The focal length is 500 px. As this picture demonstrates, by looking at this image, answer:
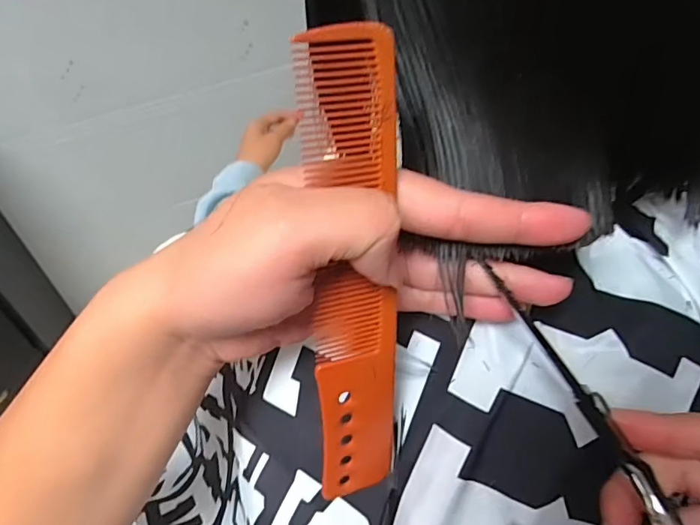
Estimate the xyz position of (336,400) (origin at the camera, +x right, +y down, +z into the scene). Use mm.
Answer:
(-5, 55, 197)

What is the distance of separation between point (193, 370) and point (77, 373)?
0.133ft

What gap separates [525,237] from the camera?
0.175 m

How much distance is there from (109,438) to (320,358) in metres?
0.086

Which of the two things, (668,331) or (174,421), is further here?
(668,331)

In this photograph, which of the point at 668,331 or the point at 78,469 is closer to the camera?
the point at 78,469

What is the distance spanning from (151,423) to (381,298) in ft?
0.342

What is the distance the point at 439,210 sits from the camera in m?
0.171

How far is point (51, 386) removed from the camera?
185 mm

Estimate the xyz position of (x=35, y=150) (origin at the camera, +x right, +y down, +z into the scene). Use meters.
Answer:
(-0.703, -0.251, 1.112)

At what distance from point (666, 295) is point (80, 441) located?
0.833ft

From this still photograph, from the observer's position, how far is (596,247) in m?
0.237

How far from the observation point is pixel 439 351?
0.223 metres

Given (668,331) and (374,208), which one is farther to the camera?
(668,331)

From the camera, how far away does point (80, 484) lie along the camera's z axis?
0.618ft

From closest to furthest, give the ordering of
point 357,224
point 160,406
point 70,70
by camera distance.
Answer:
1. point 357,224
2. point 160,406
3. point 70,70

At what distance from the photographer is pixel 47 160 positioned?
3.710ft

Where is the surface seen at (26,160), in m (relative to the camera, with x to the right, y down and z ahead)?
(-0.725, -0.230, 1.114)

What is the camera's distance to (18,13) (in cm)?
95.5

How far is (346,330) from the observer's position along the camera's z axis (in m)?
0.187

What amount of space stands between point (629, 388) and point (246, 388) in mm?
187

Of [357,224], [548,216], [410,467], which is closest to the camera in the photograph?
[357,224]

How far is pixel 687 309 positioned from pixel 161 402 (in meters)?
0.233
